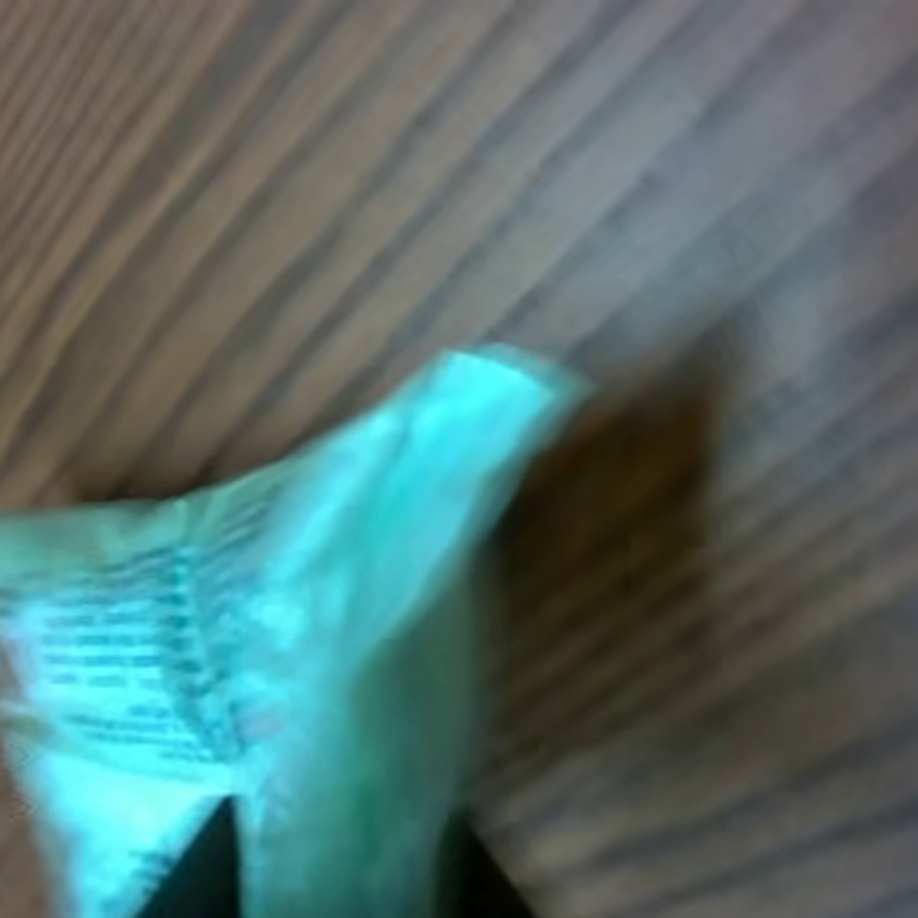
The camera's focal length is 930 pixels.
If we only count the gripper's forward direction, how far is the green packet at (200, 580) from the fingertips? 5.4 centimetres
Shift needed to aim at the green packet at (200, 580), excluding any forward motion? 2.3 centimetres left / 0.2 centimetres up
